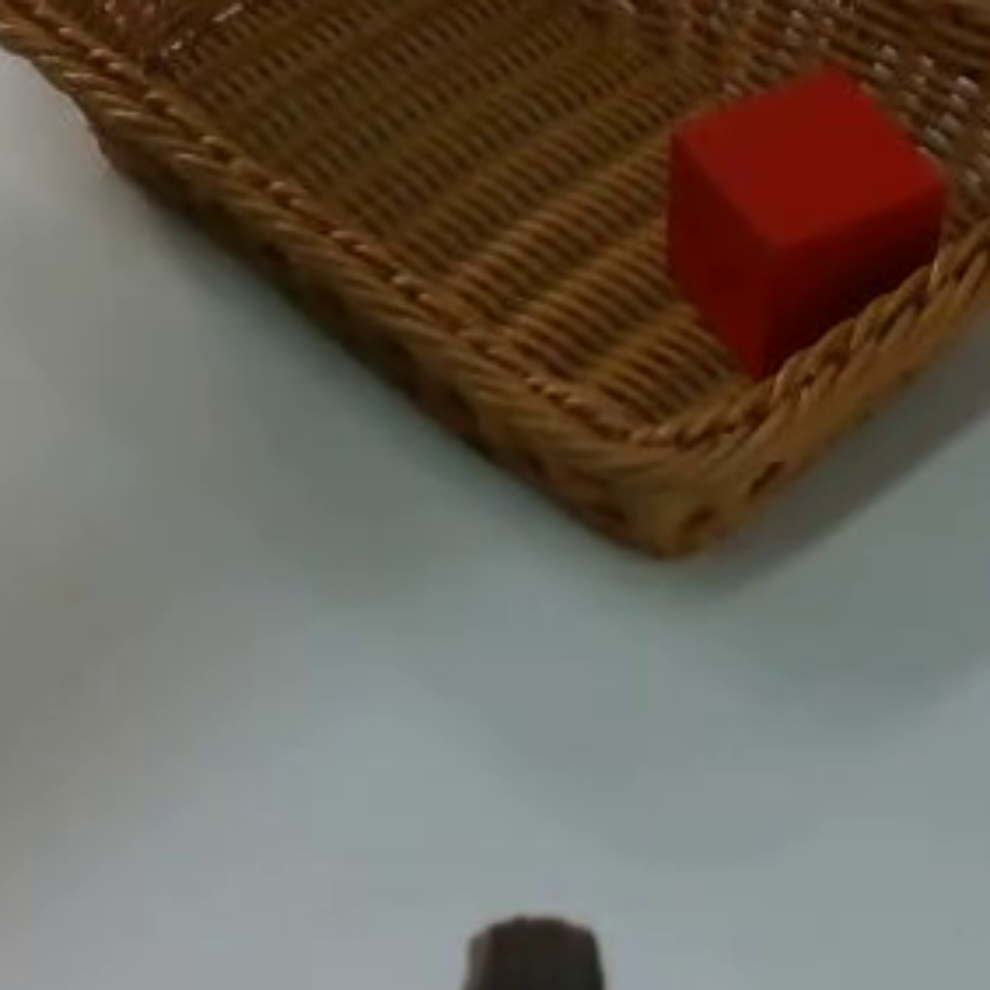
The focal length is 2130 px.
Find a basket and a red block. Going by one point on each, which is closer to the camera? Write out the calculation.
Basket: at (390, 5), depth ~ 64.3 cm
Red block: at (802, 197), depth ~ 48.6 cm
Compare the depths: 48.6 < 64.3
Closer to the camera: red block
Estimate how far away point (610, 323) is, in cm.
54.1
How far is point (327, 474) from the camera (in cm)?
52.9
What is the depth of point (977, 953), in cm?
42.8
